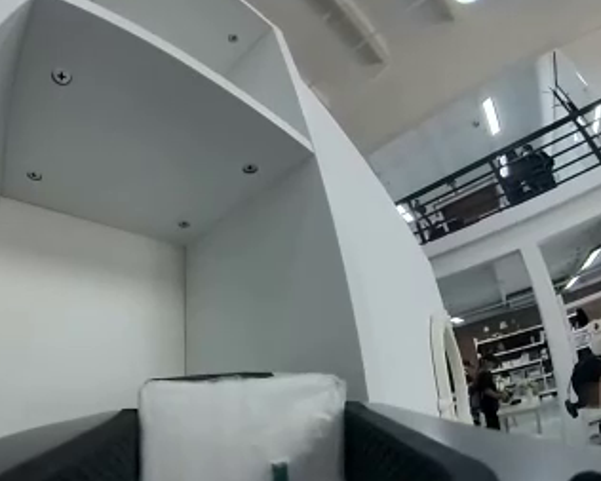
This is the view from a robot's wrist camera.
Depth to the spot at pixel (335, 329), please. Answer in cm. -> 21.2 cm
Seen from the camera, which is farther off, the spot at pixel (339, 419) or the spot at pixel (250, 160)? -> the spot at pixel (250, 160)
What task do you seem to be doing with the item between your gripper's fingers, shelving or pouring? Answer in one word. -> Shelving
Does the white pack @ (240, 457) lie farther from the camera than the spot at pixel (71, 367)? -> nope
How far would I have to move to get from the white pack @ (240, 457) to the spot at pixel (339, 419) in a straight line? Answer in cm. -> 3.3 cm
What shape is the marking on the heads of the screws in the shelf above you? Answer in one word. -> Cross
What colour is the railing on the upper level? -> Black
